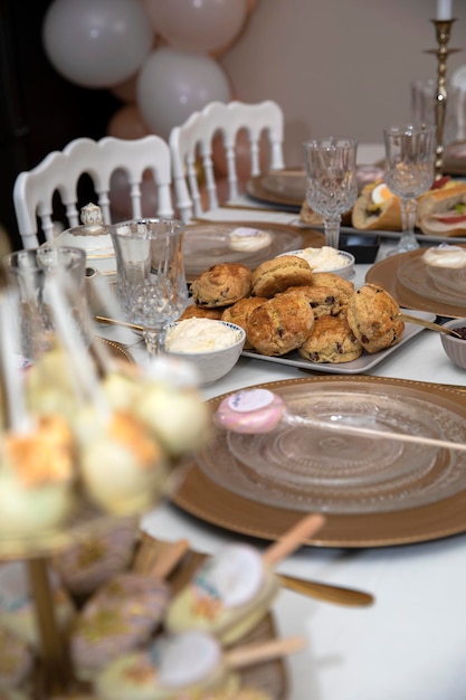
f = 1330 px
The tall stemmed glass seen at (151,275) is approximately 0.2 feet in width.
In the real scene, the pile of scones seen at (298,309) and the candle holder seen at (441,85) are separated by 3.1 feet, point to point.
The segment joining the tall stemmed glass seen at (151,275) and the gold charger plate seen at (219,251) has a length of 1.6 feet.
